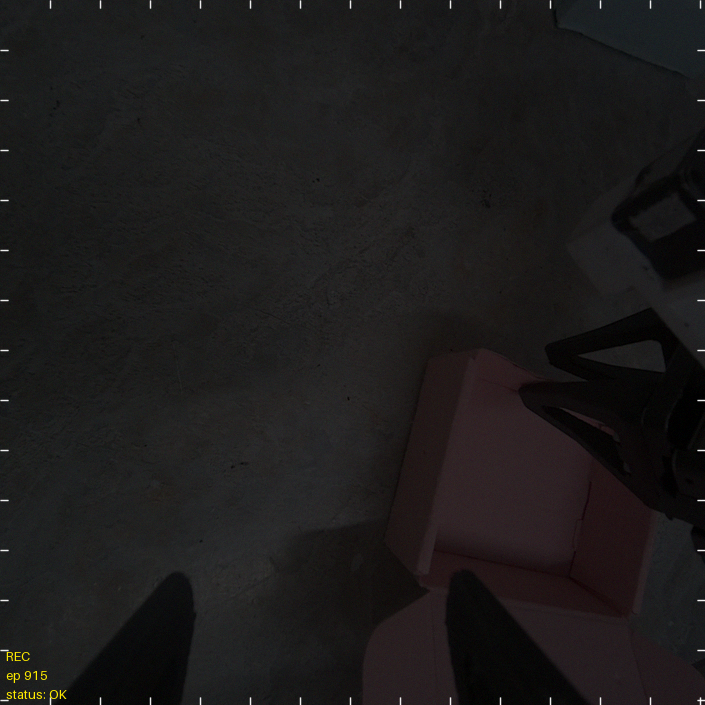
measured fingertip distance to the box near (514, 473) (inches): 8.5
